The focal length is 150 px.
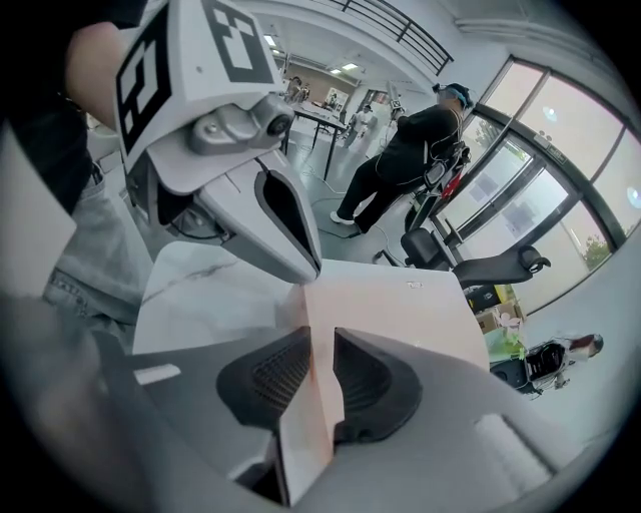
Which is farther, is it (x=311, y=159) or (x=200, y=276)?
(x=311, y=159)

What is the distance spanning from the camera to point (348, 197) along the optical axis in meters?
1.346

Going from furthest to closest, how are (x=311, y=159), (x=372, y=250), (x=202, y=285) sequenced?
(x=311, y=159), (x=372, y=250), (x=202, y=285)

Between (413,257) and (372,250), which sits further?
(372,250)

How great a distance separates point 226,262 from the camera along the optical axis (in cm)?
17.7

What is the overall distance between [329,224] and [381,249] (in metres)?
0.621

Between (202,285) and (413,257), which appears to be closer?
(202,285)

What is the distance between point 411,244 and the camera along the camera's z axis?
934 millimetres

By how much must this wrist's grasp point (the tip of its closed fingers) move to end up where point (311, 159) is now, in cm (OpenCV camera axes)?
(-17.4, -155.4, 206.5)

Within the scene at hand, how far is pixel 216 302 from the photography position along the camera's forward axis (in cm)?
15.0

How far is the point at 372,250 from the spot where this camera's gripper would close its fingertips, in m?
1.479

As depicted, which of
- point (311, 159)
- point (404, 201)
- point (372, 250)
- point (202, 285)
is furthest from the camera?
point (404, 201)

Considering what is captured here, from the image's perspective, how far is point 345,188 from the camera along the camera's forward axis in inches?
78.83

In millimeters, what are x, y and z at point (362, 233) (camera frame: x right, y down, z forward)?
(415, -214, 1578)

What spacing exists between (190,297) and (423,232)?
54.44 inches

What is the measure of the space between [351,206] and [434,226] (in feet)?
7.811

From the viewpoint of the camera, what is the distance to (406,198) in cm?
278.2

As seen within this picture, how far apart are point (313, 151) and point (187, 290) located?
2.928 m

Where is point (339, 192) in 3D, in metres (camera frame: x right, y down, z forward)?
(0.205, -0.796, 1.877)

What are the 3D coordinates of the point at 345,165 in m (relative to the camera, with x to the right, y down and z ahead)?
(0.397, -1.612, 2.513)

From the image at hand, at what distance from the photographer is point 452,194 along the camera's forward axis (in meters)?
2.311

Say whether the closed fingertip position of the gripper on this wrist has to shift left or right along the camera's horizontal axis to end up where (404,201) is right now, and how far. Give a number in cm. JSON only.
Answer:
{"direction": "right", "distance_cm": 157.7}

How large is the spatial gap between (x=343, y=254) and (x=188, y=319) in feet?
4.080

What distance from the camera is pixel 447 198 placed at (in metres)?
2.372

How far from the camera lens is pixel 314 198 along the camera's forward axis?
1631 mm

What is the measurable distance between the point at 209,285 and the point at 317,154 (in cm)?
283.6
